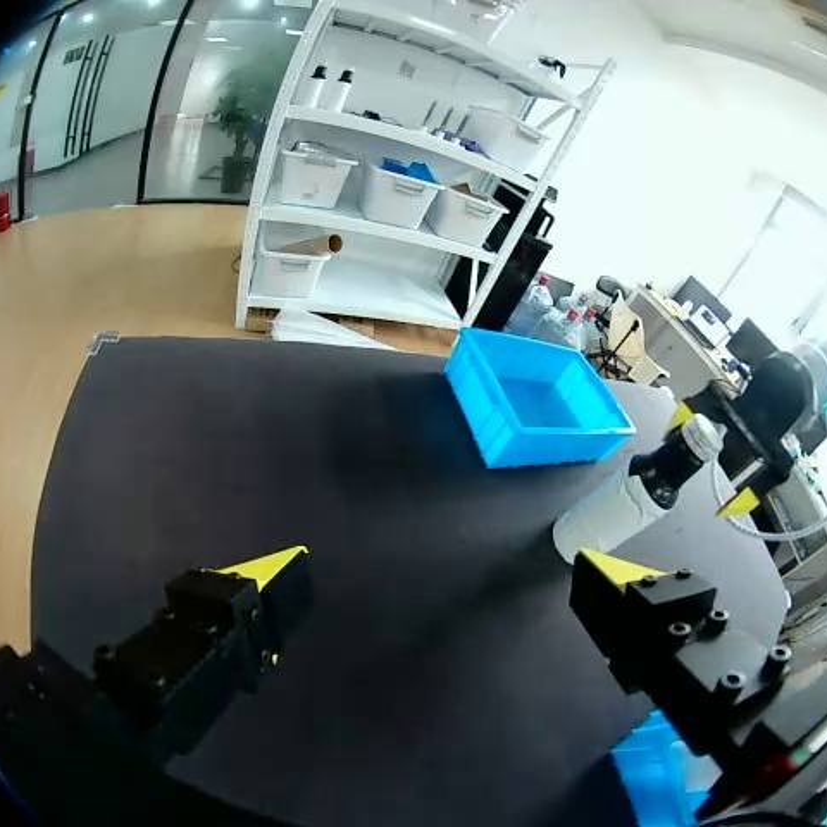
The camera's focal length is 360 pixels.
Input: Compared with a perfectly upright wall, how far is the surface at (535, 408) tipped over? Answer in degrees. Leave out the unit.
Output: 88
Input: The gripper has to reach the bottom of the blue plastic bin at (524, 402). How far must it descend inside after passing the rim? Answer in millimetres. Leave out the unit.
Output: 69
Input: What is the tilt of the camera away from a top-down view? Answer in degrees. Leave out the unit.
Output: 48
